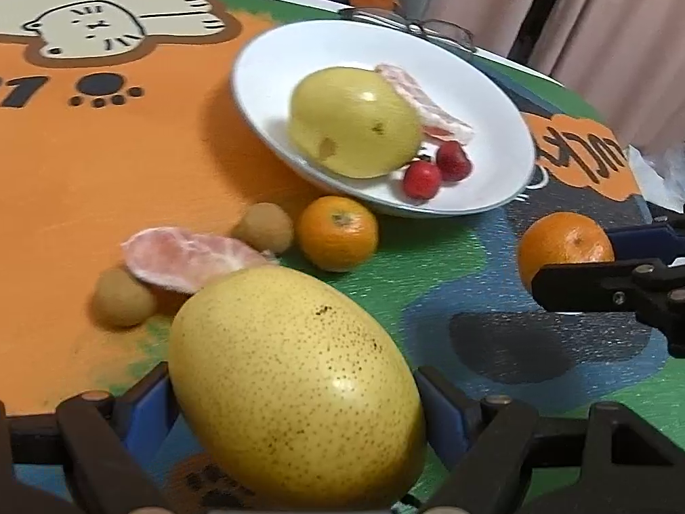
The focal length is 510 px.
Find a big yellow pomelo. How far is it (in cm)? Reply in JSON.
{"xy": [291, 384], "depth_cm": 11.1}
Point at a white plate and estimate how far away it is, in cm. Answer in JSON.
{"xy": [268, 68], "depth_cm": 32.6}
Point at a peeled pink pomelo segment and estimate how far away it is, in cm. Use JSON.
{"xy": [438, 124], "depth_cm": 33.2}
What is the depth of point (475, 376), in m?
0.242
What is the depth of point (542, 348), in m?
0.260
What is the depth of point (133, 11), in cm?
41.2
